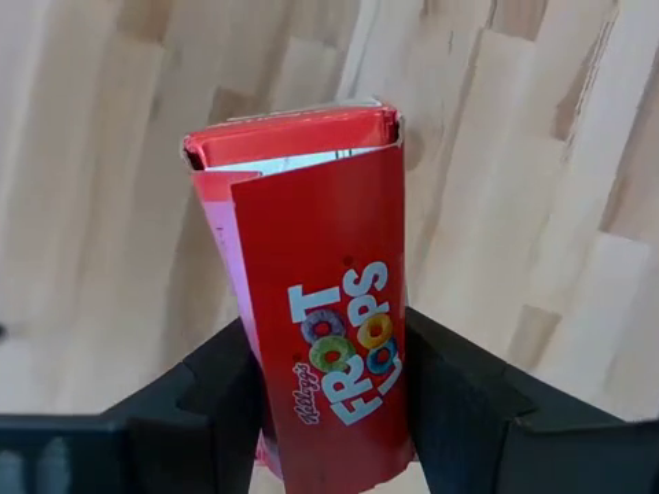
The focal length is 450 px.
**Question:** In terms of depth, which comes first from the camera: the surface at (361,52) or the red cereal box at pixel (320,316)?
**Answer:** red cereal box at pixel (320,316)

**Question:** Camera distance of the surface at (28,254) (millimeters)? Just the number.
**Answer:** 324

**Question:** Distance of the surface at (74,163) from camera < 140mm? (yes/no)
**Answer:** no

**Question:** how far away is the surface at (457,324) from the camera in this shot
In millimeters, please. Just the number.
**Answer:** 357

**Question:** Give me the range from the camera to the surface at (297,104). In millimeters, please. Just the number.
**Answer:** 332

